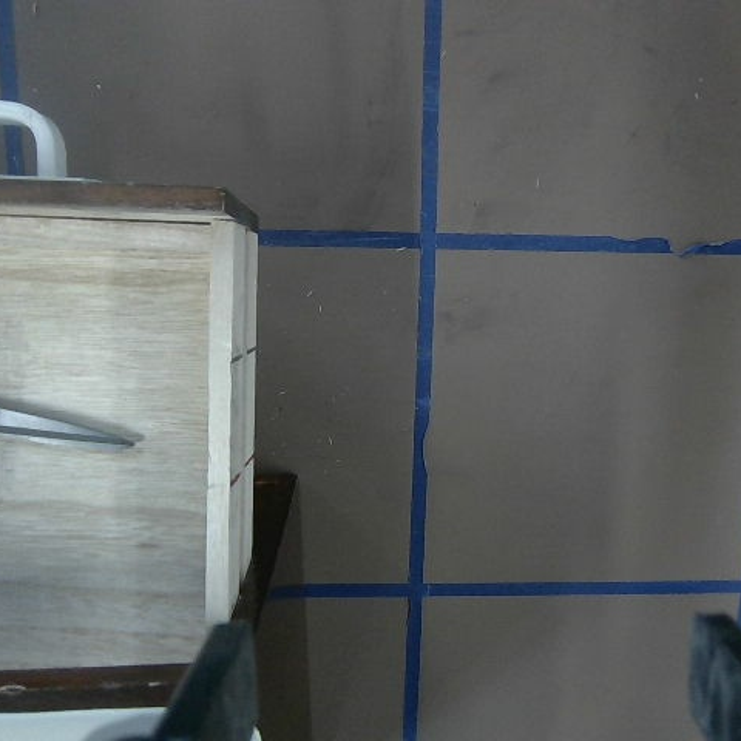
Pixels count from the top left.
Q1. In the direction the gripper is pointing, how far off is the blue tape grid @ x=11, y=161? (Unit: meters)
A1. 0.274

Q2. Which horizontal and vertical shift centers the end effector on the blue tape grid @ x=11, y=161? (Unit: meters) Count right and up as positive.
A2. -0.250, +0.155

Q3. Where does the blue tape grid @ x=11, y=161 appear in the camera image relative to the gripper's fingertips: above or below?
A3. above

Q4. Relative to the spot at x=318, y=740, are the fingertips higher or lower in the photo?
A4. higher

